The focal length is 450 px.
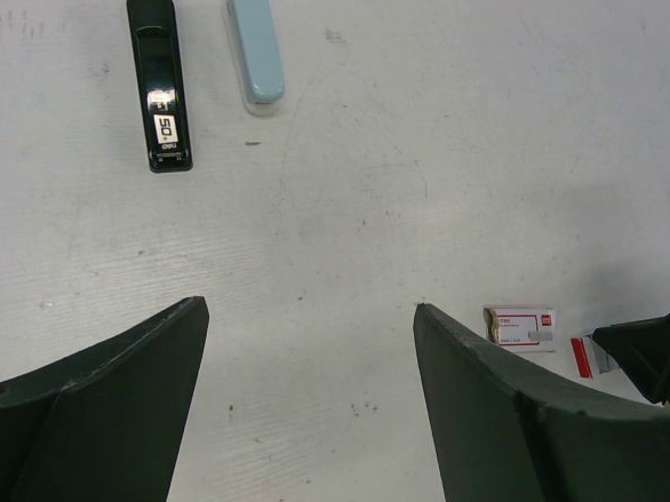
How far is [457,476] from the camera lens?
100 mm

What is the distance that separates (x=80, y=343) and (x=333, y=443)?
0.200 metres

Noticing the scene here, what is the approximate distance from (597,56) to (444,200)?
266mm

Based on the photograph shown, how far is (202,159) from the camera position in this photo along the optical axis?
0.354 metres

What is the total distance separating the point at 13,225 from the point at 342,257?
24.3 cm

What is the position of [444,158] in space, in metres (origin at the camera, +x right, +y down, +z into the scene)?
(0.100, -0.085, 0.418)

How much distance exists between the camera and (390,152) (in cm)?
40.3

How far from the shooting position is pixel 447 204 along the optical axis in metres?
0.411

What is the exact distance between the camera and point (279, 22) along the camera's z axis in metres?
0.393

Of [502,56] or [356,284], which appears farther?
[502,56]

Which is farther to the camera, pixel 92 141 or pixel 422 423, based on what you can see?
pixel 422 423

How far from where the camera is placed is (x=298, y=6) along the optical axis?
15.79 inches

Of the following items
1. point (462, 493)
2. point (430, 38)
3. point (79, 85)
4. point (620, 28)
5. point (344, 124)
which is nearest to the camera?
point (462, 493)

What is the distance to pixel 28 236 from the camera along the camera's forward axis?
1.015ft

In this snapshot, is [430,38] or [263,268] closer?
[263,268]

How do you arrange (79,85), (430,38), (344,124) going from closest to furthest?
(79,85), (344,124), (430,38)

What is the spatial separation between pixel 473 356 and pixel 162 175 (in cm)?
30.6

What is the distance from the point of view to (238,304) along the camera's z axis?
13.51 inches

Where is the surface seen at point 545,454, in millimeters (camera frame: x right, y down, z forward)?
(28, 27, 60)

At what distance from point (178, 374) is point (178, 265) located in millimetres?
226

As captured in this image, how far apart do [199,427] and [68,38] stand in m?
0.311

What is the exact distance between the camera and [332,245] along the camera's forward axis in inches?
14.68

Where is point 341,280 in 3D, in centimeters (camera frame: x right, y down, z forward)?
(0.5, 2.4, 37.0)
